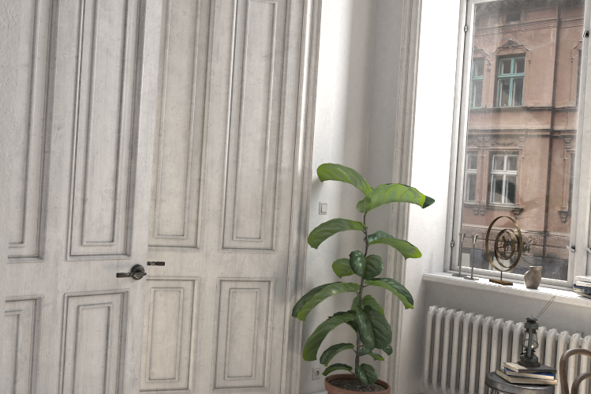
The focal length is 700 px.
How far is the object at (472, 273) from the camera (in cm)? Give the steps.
Edge pixels: (476, 234), (468, 279)
Real size ≈ 30.0 cm
Size in pixels = √((476 − 468)² + (279 − 234)²) = 46 px
Distance from the camera = focal length × real size / size in pixels = 700 × 30.0 / 46 = 456.5 cm
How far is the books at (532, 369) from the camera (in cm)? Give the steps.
Edge pixels: (502, 366), (556, 370)
Real size ≈ 28.6 cm
Size in pixels = √((556 − 502)² + (370 − 366)²) = 54 px
Distance from the camera = focal length × real size / size in pixels = 700 × 28.6 / 54 = 370.7 cm
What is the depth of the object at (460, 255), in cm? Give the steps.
Edge pixels: (460, 232), (458, 276)
Real size ≈ 29.3 cm
Size in pixels = √((460 − 458)² + (276 − 232)²) = 44 px
Distance from the camera = focal length × real size / size in pixels = 700 × 29.3 / 44 = 466.1 cm
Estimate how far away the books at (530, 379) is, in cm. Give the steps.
Edge pixels: (495, 372), (556, 384)
Real size ≈ 32.8 cm
Size in pixels = √((556 − 495)² + (384 − 372)²) = 62 px
Distance from the camera = focal length × real size / size in pixels = 700 × 32.8 / 62 = 370.3 cm
